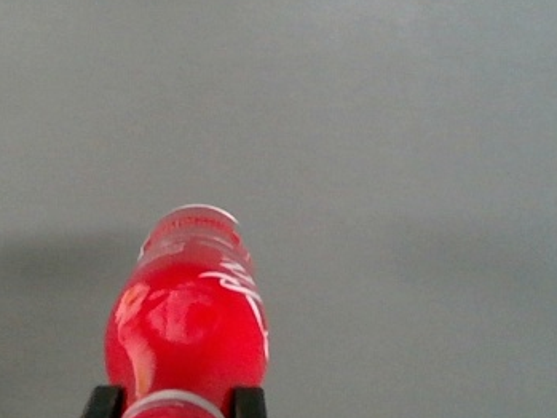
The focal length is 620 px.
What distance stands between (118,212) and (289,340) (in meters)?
0.197

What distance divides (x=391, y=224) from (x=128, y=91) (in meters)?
0.260

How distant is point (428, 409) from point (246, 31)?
392 millimetres

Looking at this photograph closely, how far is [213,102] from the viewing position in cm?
52.6

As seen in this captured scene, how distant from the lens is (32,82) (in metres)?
0.505

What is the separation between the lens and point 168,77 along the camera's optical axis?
1.699 feet

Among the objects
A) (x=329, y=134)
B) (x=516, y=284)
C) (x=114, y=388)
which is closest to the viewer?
(x=114, y=388)

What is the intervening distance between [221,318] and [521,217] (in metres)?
0.470

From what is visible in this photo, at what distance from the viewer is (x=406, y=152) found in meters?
0.553

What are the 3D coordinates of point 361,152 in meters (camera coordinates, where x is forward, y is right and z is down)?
(0.549, 0.071, -0.050)

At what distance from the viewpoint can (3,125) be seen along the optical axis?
0.510m

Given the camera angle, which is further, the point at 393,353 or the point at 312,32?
the point at 393,353

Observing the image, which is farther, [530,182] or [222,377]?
[530,182]

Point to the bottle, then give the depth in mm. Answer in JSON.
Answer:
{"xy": [187, 323], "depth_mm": 162}

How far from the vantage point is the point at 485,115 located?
1.814ft

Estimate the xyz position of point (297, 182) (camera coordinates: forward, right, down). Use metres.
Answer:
(0.548, 0.016, -0.023)

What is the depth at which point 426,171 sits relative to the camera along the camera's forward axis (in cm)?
55.9

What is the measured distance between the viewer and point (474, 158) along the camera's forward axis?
22.06 inches
